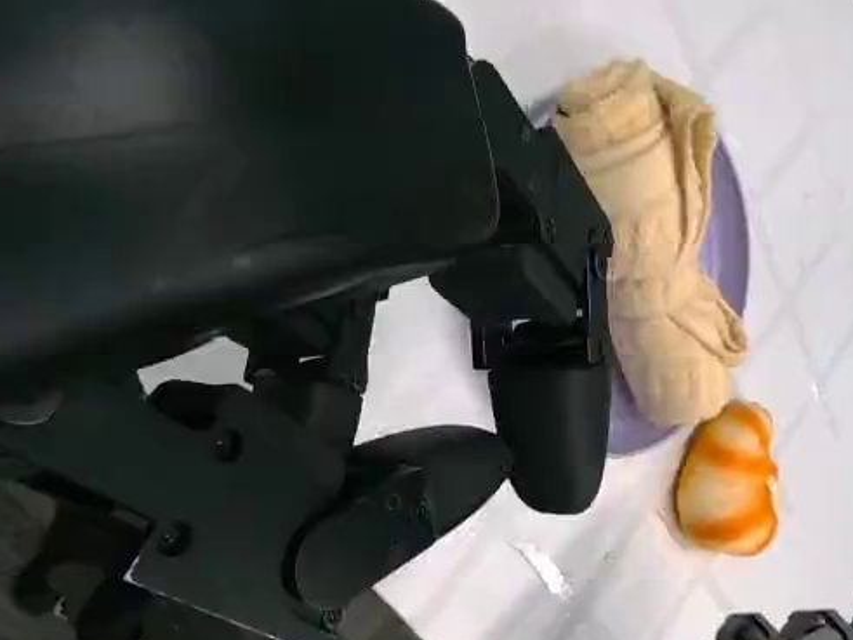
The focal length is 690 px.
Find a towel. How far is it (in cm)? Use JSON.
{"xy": [636, 133], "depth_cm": 29.4}
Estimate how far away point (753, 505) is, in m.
0.42
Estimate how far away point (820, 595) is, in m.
0.59
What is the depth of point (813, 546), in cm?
57.3
